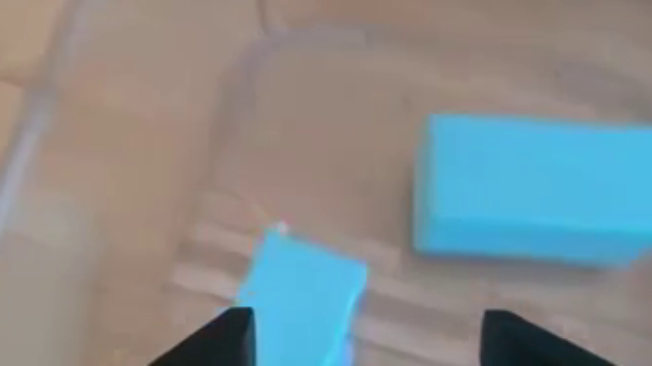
Where in the image can you see a teal block?
=> (542, 187)
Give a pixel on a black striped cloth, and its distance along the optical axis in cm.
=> Not in this picture
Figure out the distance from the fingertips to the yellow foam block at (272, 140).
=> Yellow foam block not found
